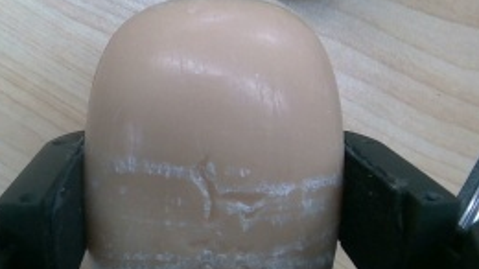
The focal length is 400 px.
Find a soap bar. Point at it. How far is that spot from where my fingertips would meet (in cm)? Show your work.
Where the fingertips would meet: pixel (218, 170), depth ≈ 11.2 cm
Soap bar: pixel (212, 129), depth ≈ 7.4 cm
Forward = object depth - fingertip depth = 7.4 - 11.2 = -3.8 cm
Right of the fingertips ≈ -0.4 cm
Down from the fingertips ≈ -1.0 cm
Total distance = √(forward² + right² + down²) = √((-3.8)² + (-0.4)² + (-1.0)²) = 3.9 cm
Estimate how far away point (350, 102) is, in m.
0.16
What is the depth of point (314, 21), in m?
0.15
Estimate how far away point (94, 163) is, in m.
0.08
